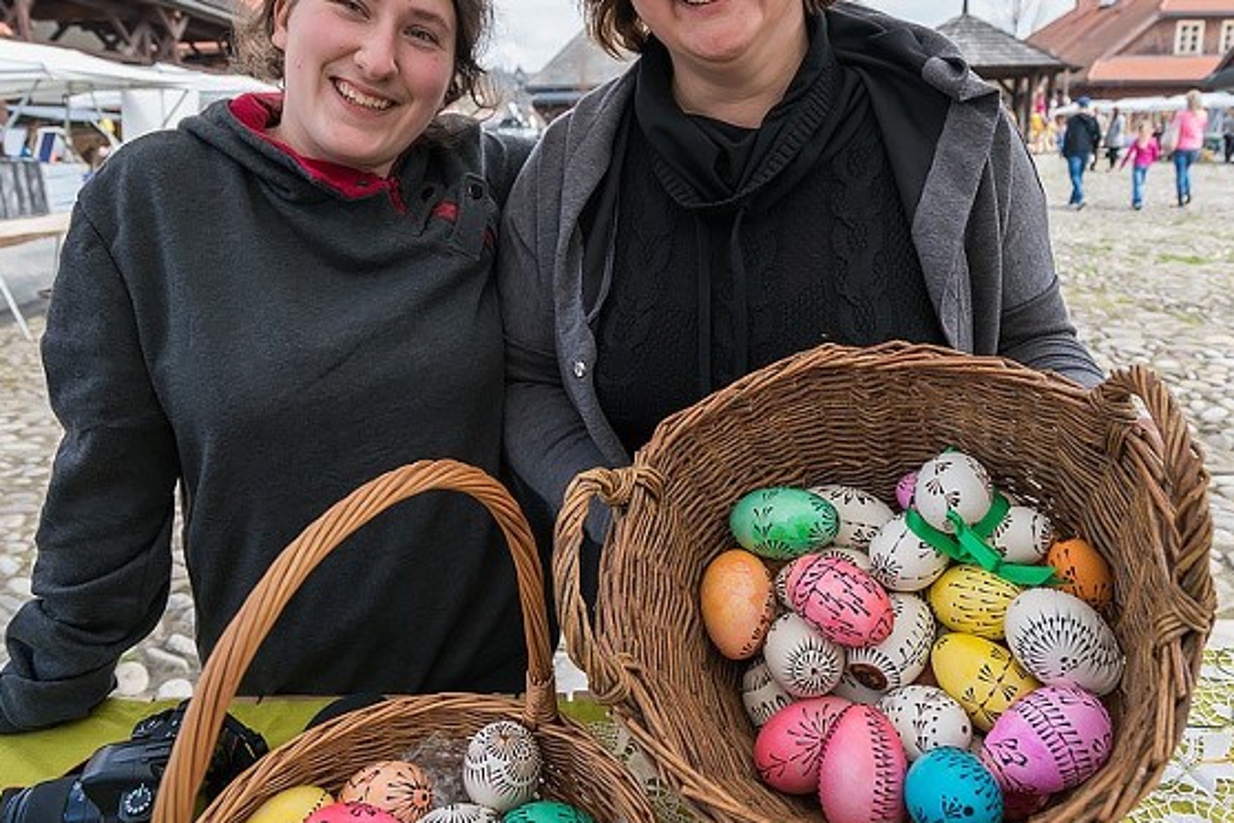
| direct distance the green ribbon on egg @ 978,545–the pink painted egg @ 863,777 | 19.9 cm |
| farther target (the green ribbon on egg @ 978,545, the pink painted egg @ 863,777) | the green ribbon on egg |
